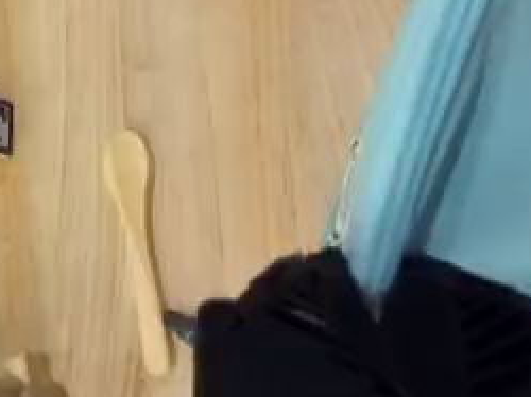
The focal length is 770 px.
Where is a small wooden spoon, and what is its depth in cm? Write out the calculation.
Pixel: (126, 151)
Edge pixels: (124, 130), (145, 365)
Span in the image = sqrt((145 - 124)**2 + (365 - 130)**2) = 236 px
Real span ~ 10.6 cm
Depth = focal length * real span / span in the image = 770 * 10.6 / 236 = 34.6 cm
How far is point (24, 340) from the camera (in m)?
0.372
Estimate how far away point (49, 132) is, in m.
0.386
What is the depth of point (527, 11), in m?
0.186
